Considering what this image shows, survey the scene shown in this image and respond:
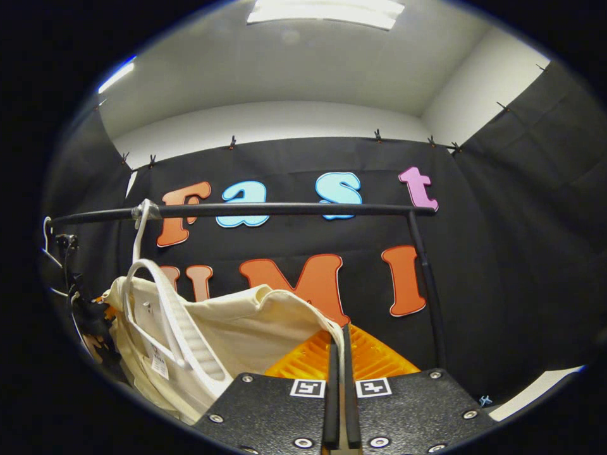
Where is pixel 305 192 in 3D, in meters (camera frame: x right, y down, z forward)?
(0.007, -0.174, 0.878)

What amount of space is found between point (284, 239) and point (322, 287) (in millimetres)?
254

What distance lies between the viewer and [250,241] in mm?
795

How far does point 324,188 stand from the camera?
88.2 cm

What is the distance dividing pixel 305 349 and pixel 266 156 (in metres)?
1.031

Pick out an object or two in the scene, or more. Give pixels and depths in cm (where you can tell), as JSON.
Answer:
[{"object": "black rail", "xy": [260, 209], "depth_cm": 24.6}, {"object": "white hanger", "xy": [168, 318]}]

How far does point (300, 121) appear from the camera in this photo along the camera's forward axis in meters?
1.734

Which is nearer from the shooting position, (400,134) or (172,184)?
(172,184)

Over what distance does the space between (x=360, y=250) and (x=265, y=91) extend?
2073 mm

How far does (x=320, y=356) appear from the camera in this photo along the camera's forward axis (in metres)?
0.095

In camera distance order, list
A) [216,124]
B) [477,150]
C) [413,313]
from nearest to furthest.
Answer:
1. [413,313]
2. [477,150]
3. [216,124]

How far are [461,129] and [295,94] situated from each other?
1788mm

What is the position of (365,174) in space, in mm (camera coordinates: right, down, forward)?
(291, -296, 916)

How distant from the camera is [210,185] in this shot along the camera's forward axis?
0.914 m

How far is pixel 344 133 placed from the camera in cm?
170.5

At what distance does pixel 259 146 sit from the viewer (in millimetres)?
1021

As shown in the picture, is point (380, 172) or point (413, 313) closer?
point (413, 313)

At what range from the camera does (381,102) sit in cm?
181.9
